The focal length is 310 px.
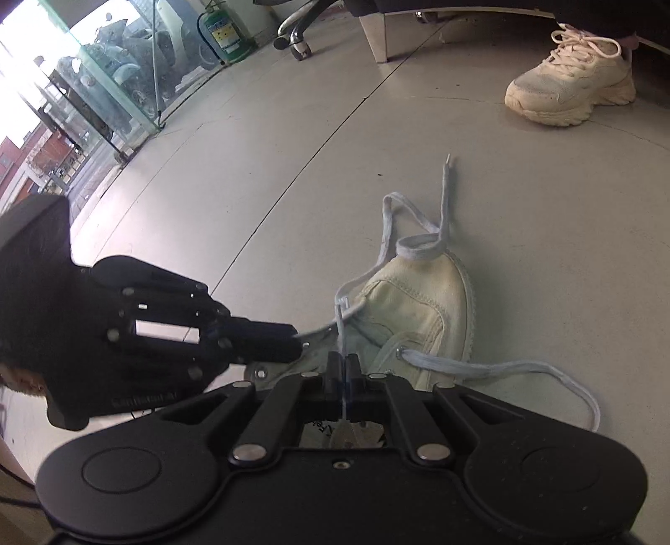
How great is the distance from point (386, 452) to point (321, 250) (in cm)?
27.8

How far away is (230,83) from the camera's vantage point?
39.59 inches

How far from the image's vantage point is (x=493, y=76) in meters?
0.375

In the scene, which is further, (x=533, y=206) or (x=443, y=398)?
(x=533, y=206)

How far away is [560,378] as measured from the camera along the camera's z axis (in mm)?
172

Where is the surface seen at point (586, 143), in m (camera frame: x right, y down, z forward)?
(0.289, -0.167, 0.251)

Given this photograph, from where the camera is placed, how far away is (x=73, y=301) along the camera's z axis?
0.133m

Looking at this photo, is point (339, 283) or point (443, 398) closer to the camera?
point (443, 398)

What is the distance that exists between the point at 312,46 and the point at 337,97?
581 mm

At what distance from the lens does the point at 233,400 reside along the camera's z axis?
74mm

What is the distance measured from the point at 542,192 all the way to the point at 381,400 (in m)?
0.277

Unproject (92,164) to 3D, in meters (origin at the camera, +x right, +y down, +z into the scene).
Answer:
(-1.373, -0.672, 1.219)

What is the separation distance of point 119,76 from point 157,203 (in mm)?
1227

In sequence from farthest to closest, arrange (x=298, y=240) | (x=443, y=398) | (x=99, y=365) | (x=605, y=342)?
1. (x=298, y=240)
2. (x=605, y=342)
3. (x=99, y=365)
4. (x=443, y=398)

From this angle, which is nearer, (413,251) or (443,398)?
(443,398)

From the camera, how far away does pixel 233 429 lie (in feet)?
0.220

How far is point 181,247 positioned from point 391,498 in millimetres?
501

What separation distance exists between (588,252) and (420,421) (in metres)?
0.246

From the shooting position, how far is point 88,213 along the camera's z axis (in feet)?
3.562

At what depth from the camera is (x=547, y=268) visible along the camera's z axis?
0.216 m

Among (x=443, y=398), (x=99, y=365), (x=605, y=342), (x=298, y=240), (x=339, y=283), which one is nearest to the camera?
(x=443, y=398)

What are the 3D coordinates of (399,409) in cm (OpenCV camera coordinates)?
(1.5, 3.1, 7.2)

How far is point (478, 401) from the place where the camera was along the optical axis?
0.074 metres
